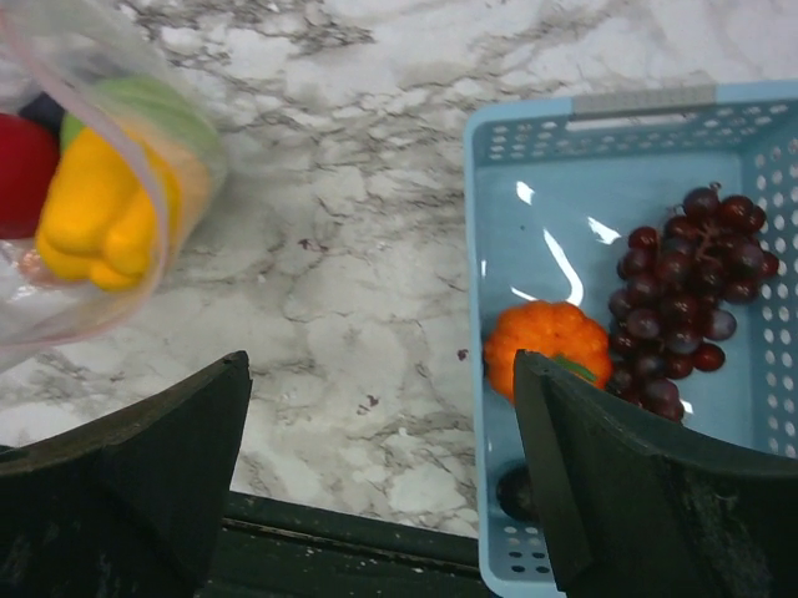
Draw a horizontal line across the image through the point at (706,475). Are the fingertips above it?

yes

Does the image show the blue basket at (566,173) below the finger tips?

no

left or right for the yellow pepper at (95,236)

left

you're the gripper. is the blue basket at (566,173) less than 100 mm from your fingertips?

no

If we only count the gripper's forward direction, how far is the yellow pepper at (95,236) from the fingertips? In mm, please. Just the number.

90

